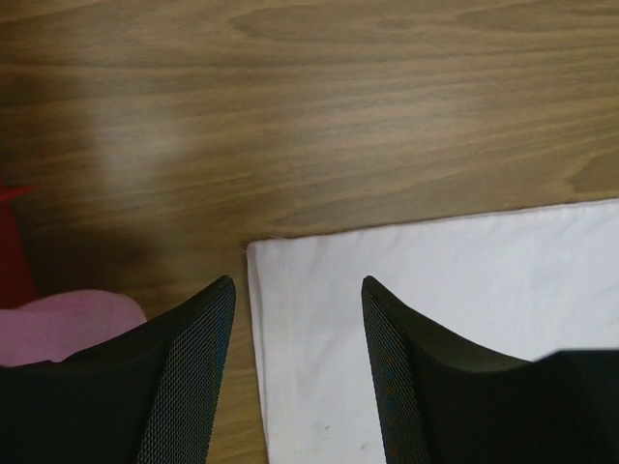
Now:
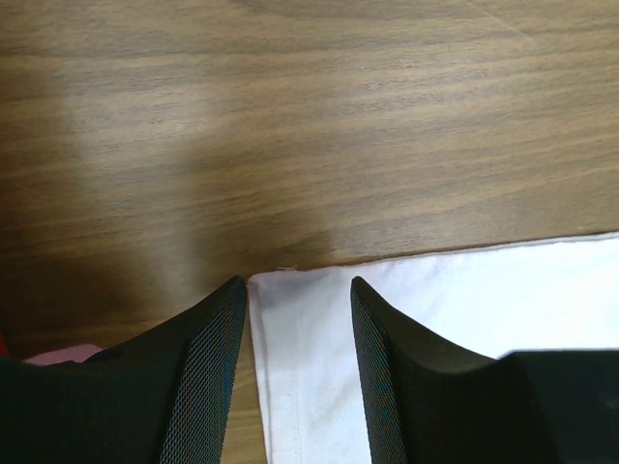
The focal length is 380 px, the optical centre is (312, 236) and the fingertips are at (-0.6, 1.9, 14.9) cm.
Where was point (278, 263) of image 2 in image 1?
[269, 233]
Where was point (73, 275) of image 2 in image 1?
[95, 244]
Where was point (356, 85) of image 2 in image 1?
[327, 92]
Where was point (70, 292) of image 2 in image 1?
[92, 258]
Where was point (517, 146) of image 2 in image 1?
[451, 139]
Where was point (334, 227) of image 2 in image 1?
[314, 203]
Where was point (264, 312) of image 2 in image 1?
[259, 276]
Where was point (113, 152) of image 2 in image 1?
[124, 145]
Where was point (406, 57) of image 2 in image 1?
[363, 71]
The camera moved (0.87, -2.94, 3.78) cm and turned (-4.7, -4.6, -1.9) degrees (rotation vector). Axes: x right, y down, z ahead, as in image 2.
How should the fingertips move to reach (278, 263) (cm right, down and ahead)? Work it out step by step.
Same point in image 1: (269, 233)
Lens distortion: small
With the camera's turn undone = (269, 233) rotated by (4.7, 4.6, 1.9) degrees = (300, 201)
Shift in y = 201 − 263 = -62 px
Pixels from centre = 201 − 236 = -35 px
Depth = (focal length × move down − pixels from centre × move ahead) ÷ shift = (380 × (-2.94) − (-35) × 3.78) ÷ (-62) = (-1117.2 − (-132.3)) ÷ (-62) = -984.9 ÷ (-62) = 15.9 cm
Right of the camera = (x − centre x) × depth ÷ focal length = (278 − 312) × 15.9 ÷ 380 = -1.4 cm
Down from the camera = (y − centre y) × depth ÷ focal length = (263 − 236) × 15.9 ÷ 380 = 1.1 cm
From the fingertips = (right, down, depth) − fingertips = (-1.4, 1.1, 15.9) − (-0.6, 1.9, 14.9) = (-0.8, -0.8, 1.0) cm
Between the fingers? maybe
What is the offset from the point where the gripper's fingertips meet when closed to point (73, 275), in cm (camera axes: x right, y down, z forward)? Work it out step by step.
Same point in image 1: (95, 244)
Lens distortion: small
With the camera's turn undone = (95, 244) rotated by (4.7, 4.6, 1.9) degrees = (134, 207)
Shift in y = 207 − 275 = -68 px
Pixels from centre = 207 − 236 = -29 px
Depth = (focal length × move down − pixels from centre × move ahead) ÷ shift = (380 × (-2.94) − (-29) × 3.78) ÷ (-68) = (-1117.2 − (-109.62)) ÷ (-68) = -1007.58 ÷ (-68) = 14.8 cm
Right of the camera = (x − centre x) × depth ÷ focal length = (73 − 312) × 14.8 ÷ 380 = -9.3 cm
Down from the camera = (y − centre y) × depth ÷ focal length = (275 − 236) × 14.8 ÷ 380 = 1.5 cm
From the fingertips = (right, down, depth) − fingertips = (-9.3, 1.5, 14.8) − (-0.6, 1.9, 14.9) = (-8.7, -0.4, -0.1) cm
Between the fingers? no
